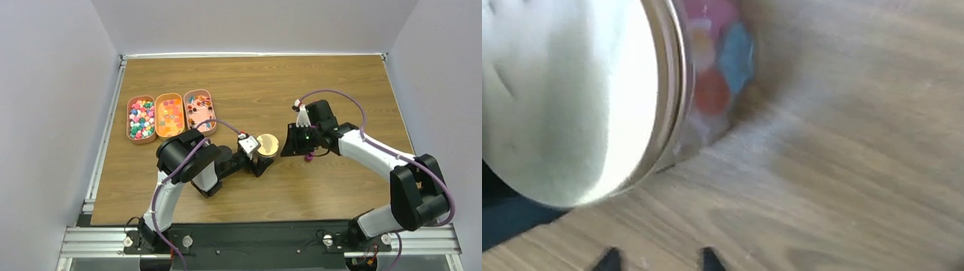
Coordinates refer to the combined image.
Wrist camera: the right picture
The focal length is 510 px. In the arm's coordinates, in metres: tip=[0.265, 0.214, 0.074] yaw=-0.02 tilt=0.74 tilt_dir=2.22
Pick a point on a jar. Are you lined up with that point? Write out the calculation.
Jar: at (710, 51)
Going straight down, the gripper lands at: (745, 196)
Offset right in the image: about 0.001 m
Offset up in the image: about 0.057 m
Image right, in the arm's axes = (cos(yaw), sin(yaw)) = (cos(-0.02), sin(-0.02)) = (1.000, -0.020)
Image up, in the arm's axes = (-sin(yaw), cos(yaw)) = (0.020, 1.000)
Move = offset right * image right + offset up * image up = 0.001 * (1.000, -0.020) + 0.057 * (0.020, 1.000) = (0.002, 0.057) m
Target = tip + move = (0.265, 0.214) + (0.002, 0.057) = (0.267, 0.271) m
Distance to move = sqrt(0.002^2 + 0.057^2) = 0.057 m
Lined up (within 0.02 m)? 0.057 >= 0.02, so no
